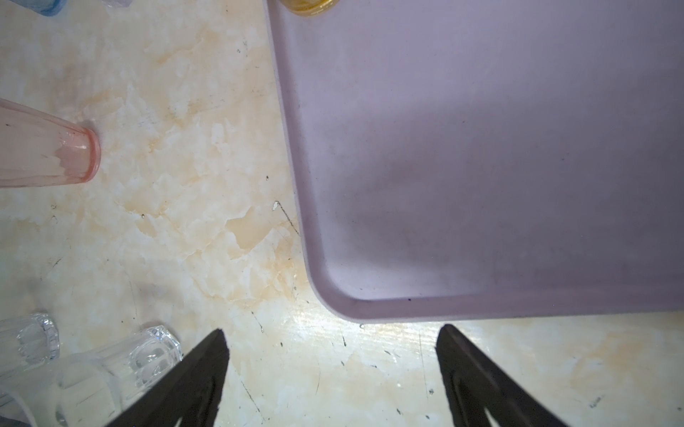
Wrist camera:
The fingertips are seventy-one millimetres off the work surface.
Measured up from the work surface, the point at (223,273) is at zero millimetres.
